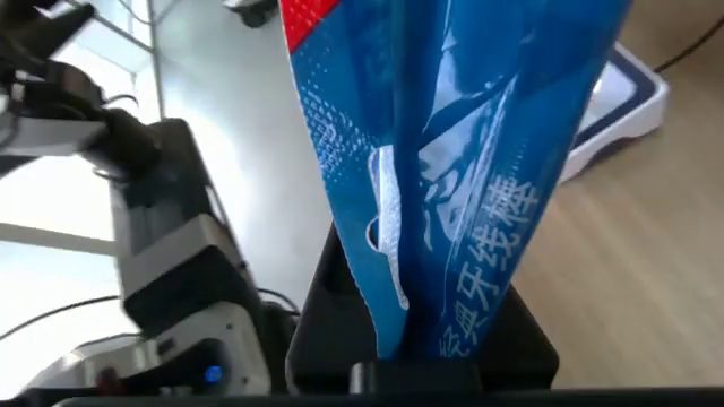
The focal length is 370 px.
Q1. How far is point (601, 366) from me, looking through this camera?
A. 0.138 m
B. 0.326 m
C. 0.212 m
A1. B. 0.326 m

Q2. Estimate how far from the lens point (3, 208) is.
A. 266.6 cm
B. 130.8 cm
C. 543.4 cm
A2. B. 130.8 cm

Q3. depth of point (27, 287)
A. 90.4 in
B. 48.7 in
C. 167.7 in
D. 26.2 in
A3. B. 48.7 in

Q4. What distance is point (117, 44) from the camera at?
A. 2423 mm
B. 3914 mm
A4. A. 2423 mm

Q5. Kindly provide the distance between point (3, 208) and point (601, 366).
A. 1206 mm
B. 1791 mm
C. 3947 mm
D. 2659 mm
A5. B. 1791 mm

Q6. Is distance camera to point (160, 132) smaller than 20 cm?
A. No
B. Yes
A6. A. No

